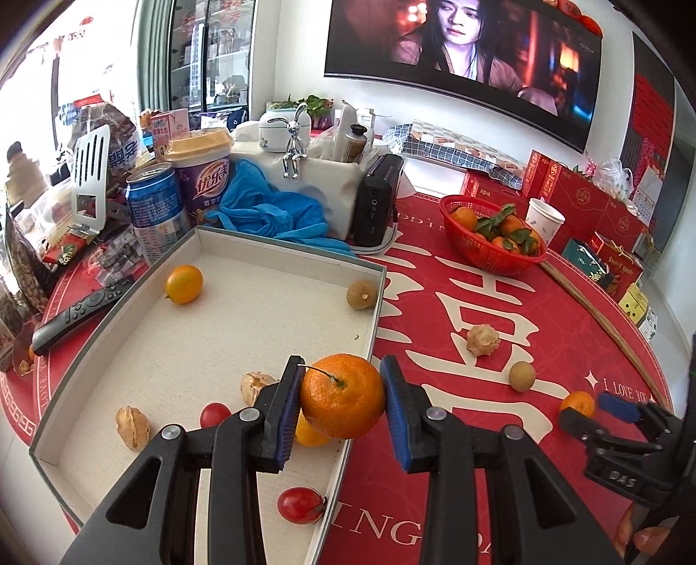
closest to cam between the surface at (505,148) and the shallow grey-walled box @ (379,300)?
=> The shallow grey-walled box @ (379,300) is nearer the lens.
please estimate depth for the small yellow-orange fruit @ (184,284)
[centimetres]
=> Its depth is about 20.3 cm.
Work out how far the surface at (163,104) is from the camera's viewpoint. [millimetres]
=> Looks like 1440 mm.
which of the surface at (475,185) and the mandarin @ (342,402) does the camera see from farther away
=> I think the surface at (475,185).
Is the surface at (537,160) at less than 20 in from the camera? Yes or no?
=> No.
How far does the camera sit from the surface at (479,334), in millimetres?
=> Looks like 203 mm.
